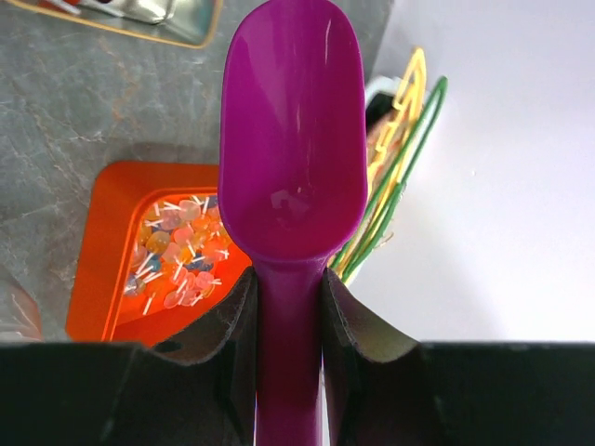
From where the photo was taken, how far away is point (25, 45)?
0.669 ft

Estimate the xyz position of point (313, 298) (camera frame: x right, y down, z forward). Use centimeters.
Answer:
(0.6, 2.5, 12.0)

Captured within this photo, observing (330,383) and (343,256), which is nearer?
(330,383)

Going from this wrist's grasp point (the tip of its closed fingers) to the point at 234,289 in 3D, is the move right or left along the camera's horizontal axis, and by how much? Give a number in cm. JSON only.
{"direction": "left", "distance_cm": 1.8}

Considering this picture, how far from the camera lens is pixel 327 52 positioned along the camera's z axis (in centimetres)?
11.3

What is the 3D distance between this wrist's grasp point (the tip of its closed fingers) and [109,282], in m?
0.198

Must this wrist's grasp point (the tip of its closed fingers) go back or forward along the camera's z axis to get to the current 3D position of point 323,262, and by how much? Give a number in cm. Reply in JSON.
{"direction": "back", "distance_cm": 3.0}

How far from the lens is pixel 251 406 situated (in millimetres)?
101

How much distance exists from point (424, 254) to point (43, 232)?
1.768 ft

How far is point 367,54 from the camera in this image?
511 millimetres

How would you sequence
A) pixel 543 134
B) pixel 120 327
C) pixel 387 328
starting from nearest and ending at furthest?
pixel 387 328 → pixel 120 327 → pixel 543 134

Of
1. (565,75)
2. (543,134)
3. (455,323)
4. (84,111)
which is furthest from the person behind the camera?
(455,323)

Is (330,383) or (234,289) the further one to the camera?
(234,289)

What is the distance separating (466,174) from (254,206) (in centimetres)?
50.5

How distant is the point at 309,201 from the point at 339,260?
13.87 inches

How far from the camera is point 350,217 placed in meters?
0.113

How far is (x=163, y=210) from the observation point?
1.101ft

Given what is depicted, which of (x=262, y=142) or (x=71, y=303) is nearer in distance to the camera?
(x=262, y=142)

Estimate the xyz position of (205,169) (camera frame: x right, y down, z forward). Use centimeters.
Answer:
(-8.7, -5.3, 35.2)

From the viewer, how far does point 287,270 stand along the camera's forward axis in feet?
0.380

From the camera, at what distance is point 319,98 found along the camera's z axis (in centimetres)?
11.3

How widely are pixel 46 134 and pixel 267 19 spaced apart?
19.7 centimetres

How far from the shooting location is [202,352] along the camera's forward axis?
68 mm

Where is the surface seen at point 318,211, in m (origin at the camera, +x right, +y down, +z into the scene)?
(0.007, -0.004, 0.113)

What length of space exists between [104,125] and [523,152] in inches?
19.60

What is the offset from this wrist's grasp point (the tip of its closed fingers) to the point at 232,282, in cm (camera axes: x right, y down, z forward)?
(-7.8, 5.4, 31.4)

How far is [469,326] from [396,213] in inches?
9.00
